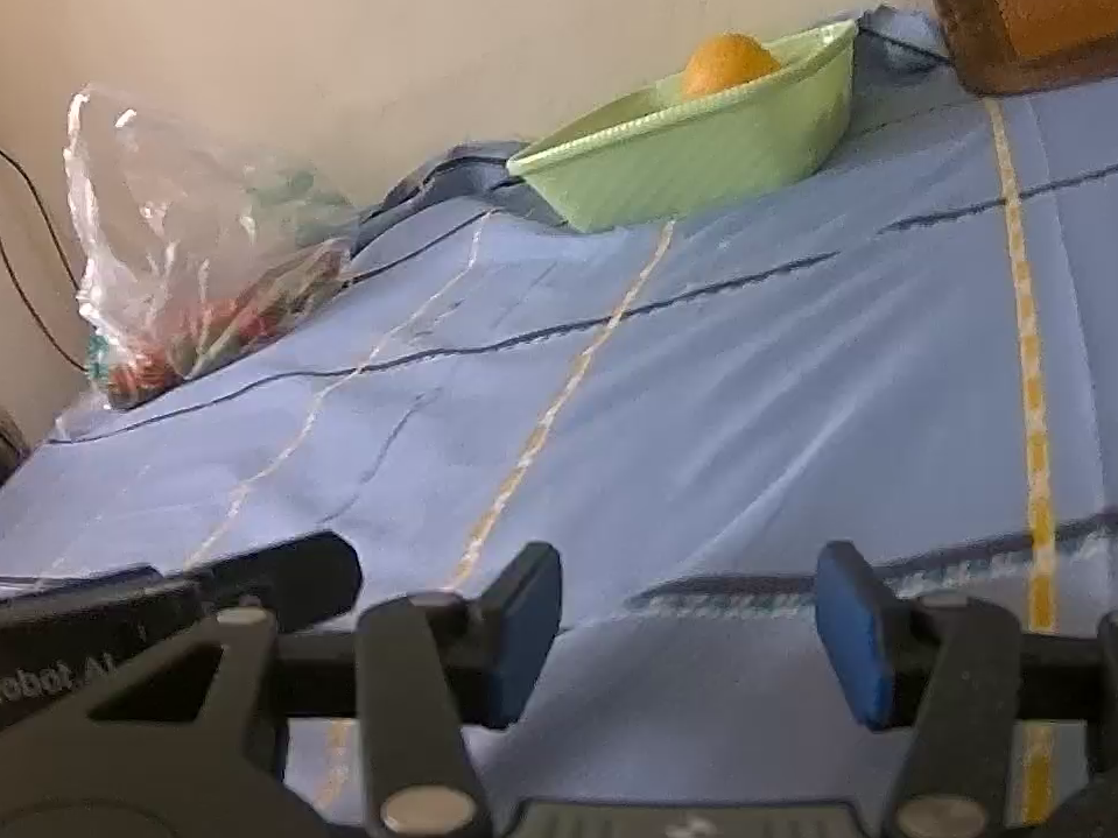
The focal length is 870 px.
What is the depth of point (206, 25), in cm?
59.4
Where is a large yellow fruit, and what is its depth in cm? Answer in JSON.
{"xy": [721, 63], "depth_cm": 45.4}
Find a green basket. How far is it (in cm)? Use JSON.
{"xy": [644, 157], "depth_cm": 39.3}
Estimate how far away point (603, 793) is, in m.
0.148
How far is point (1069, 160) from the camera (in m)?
0.296
